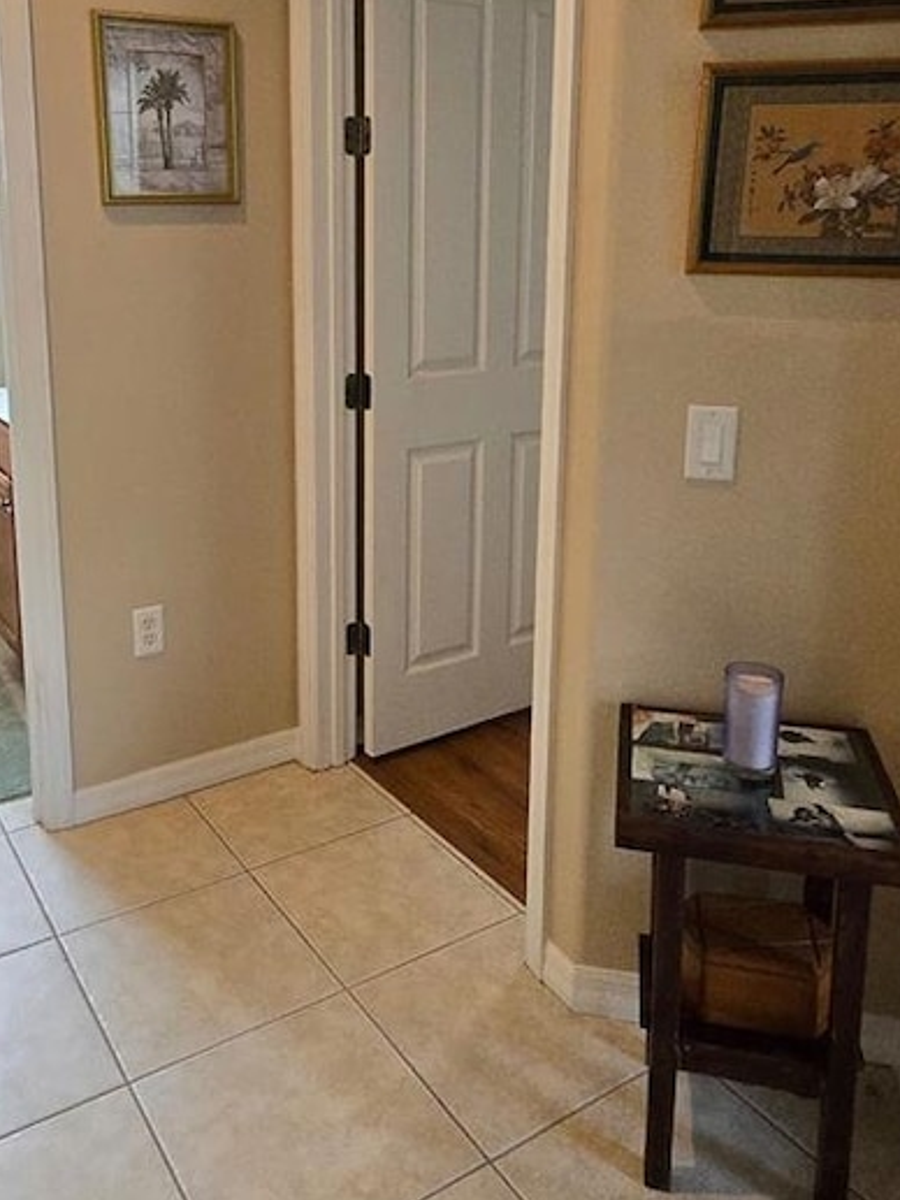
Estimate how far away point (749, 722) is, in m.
1.46
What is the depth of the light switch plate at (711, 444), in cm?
156.3
